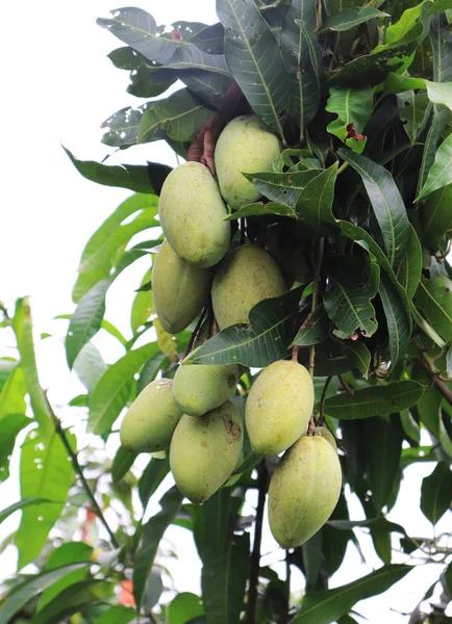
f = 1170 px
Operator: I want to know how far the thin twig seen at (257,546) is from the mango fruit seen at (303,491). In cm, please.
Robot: 55.5 cm.
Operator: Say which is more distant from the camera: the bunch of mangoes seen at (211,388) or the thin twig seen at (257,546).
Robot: The thin twig.
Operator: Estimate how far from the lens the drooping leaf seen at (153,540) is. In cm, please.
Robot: 149.5 cm.
